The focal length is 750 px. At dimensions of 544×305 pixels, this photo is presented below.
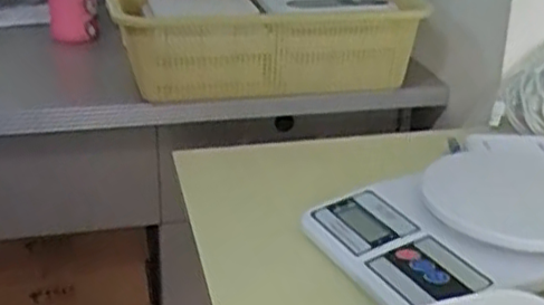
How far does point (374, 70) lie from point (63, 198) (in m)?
0.46

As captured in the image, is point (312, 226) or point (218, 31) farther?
point (218, 31)

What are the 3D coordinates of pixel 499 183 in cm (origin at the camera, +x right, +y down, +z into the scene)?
(17.2, 2.4, 56.3)

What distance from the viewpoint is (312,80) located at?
886 millimetres

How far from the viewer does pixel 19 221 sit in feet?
3.45

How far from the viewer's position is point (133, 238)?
985mm

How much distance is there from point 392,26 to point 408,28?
0.70 inches

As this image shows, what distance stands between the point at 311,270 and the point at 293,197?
0.316 feet

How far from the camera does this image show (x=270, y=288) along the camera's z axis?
792 mm

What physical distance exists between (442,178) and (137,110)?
0.39 metres

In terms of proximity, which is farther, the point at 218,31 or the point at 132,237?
the point at 132,237

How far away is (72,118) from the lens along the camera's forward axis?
0.85 metres

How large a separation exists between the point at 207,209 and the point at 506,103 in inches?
12.76

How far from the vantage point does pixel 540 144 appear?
689mm

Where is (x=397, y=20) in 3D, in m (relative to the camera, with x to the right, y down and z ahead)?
(0.141, -0.148, 0.840)

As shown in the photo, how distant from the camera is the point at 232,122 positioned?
2.921 feet

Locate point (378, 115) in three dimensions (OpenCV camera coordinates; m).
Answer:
(0.133, -0.046, 0.935)

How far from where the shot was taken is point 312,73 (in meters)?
0.88

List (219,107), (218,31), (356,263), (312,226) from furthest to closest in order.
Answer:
(219,107)
(218,31)
(312,226)
(356,263)

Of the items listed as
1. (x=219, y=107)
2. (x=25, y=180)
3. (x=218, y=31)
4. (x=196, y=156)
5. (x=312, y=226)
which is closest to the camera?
(x=312, y=226)

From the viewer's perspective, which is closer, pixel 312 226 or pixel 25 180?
pixel 312 226

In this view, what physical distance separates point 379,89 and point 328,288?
9.79 inches

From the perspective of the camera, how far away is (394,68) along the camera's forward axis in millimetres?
868
